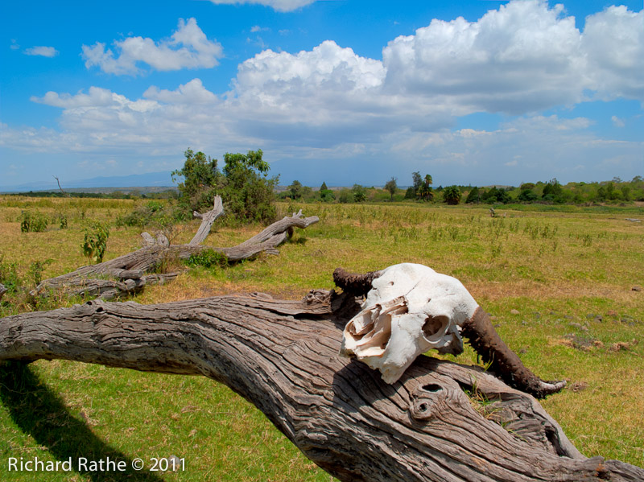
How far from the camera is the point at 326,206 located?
97.4 ft

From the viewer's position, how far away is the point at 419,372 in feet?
6.48

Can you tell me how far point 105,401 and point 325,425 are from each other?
371cm

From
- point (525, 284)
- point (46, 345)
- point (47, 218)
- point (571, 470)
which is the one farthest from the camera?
point (47, 218)

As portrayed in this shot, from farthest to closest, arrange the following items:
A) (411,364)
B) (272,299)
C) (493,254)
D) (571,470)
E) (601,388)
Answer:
(493,254), (601,388), (272,299), (411,364), (571,470)

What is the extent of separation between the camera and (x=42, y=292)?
6.65 metres

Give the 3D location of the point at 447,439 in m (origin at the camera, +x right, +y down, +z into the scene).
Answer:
(0.53, 0.84, 1.66)

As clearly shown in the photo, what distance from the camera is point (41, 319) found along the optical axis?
3.95 meters

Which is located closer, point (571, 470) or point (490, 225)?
point (571, 470)

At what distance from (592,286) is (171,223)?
13.1 m

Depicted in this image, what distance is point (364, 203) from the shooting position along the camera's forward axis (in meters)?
45.0

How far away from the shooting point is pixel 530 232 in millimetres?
19000

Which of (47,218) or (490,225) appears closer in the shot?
(47,218)

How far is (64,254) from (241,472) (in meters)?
9.90

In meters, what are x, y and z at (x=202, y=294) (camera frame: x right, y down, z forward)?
(-2.57, 1.14, 8.40)

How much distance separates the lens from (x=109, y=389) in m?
4.77

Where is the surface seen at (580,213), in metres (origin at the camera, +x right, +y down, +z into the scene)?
(21.58, -2.29, 32.69)

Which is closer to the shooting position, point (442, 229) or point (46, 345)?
point (46, 345)

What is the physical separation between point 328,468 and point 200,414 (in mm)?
2849

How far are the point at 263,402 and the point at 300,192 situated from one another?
4592 centimetres

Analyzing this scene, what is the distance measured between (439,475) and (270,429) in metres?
3.01

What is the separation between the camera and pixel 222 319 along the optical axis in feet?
8.95

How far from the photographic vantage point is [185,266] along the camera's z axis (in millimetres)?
10047
